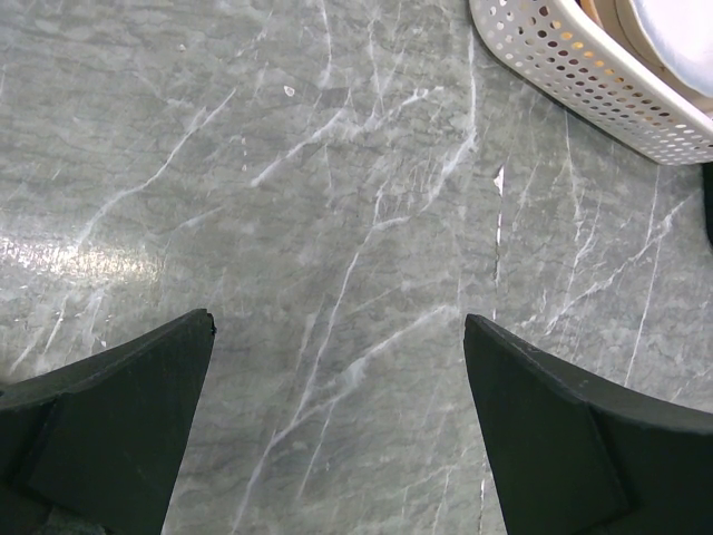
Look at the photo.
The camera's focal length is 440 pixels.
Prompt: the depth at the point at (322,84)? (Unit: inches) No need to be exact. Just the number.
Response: 11

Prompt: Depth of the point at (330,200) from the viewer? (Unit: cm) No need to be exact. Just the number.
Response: 28

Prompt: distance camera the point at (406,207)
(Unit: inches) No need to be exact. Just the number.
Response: 12

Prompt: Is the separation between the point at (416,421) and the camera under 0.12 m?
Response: No

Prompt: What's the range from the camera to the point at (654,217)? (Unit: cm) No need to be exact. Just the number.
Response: 44

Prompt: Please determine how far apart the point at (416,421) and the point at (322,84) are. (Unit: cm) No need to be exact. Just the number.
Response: 23

